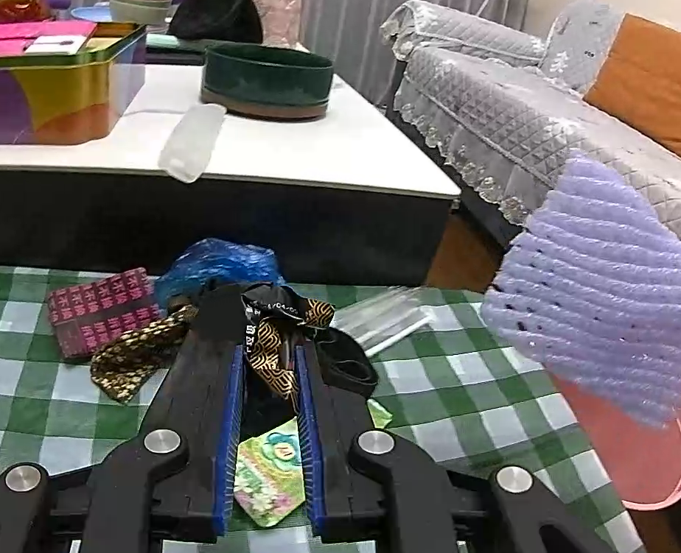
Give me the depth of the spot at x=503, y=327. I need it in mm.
209
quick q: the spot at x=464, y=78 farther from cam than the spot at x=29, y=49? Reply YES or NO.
YES
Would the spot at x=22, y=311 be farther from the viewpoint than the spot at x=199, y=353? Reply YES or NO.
YES
